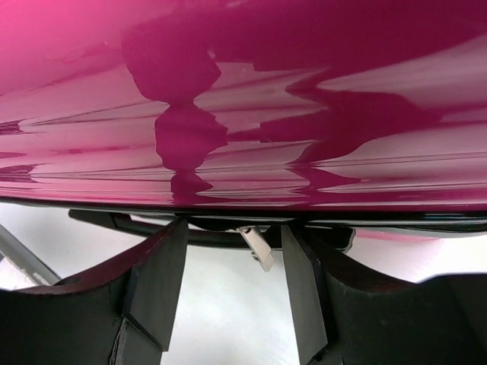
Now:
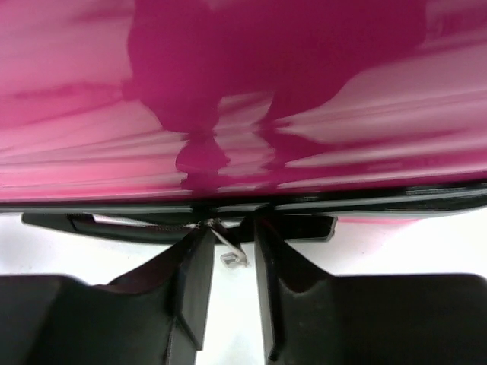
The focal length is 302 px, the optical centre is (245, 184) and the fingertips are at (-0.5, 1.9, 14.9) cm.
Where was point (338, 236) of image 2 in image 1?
[356, 249]
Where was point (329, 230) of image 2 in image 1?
[348, 243]
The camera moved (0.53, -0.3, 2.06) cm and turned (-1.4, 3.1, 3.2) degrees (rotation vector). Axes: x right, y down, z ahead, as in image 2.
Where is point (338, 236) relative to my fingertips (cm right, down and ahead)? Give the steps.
Match in image 1: (356, 249)
Lens distortion: small
Without the rotation = (356, 249) rotated by (1.4, -3.1, -3.2) degrees = (340, 235)
Disparity in x = 340 - 338 = 2 px, too small to triangulate
Depth ~ 21.6 cm
Right of the camera ~ 6.8 cm
Down from the camera ~ 3.8 cm
Offset = (right, down, depth) - fingertips = (6.8, 3.8, 21.6) - (-0.5, 1.9, 14.9) = (7.3, 1.9, 6.7) cm
Is that point where the fingertips would close? no
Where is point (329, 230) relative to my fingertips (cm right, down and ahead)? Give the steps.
Match in image 1: (348, 243)
Lens distortion: small
Without the rotation = (348, 243) rotated by (1.4, -3.1, -3.2) degrees = (333, 229)
Disparity in x = 333 - 329 = 4 px, too small to triangulate
Depth ~ 14.8 cm
Right of the camera = (x - centre x) * depth / focal length = (329 - 245) * 14.8 / 302 = 4.1 cm
Down from the camera = (y - centre y) * depth / focal length = (230 - 184) * 14.8 / 302 = 2.3 cm
Offset = (right, down, depth) - fingertips = (4.1, 2.3, 14.8) - (-0.5, 1.9, 14.9) = (4.6, 0.4, -0.1) cm
Is that point where the fingertips would close? maybe
